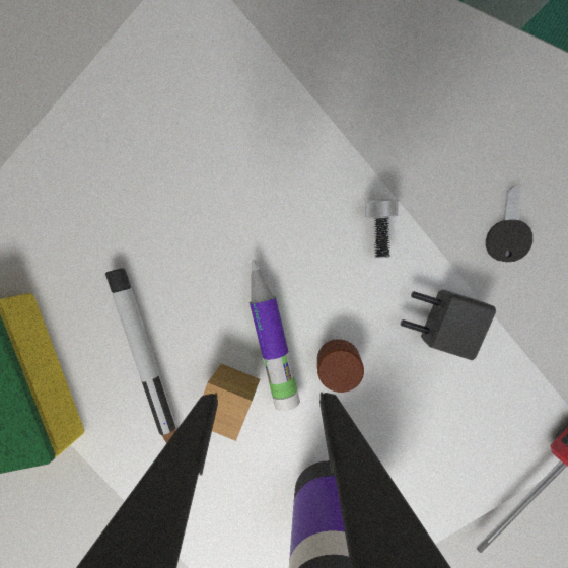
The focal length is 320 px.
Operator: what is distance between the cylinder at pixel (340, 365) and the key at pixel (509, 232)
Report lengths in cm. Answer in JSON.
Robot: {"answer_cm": 13.1}
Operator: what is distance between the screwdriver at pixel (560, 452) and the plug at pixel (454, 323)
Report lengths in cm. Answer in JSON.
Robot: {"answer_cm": 11.0}
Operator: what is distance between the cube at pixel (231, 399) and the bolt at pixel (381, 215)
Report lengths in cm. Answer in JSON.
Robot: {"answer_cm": 14.3}
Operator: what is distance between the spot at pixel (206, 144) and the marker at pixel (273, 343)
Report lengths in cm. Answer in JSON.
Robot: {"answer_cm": 13.4}
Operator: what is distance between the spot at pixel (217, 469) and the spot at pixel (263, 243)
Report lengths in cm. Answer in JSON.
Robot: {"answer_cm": 17.3}
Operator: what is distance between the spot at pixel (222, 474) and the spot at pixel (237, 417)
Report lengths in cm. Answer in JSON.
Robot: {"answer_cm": 7.5}
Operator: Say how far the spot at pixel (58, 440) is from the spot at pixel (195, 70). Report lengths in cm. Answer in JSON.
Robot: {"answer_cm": 26.3}
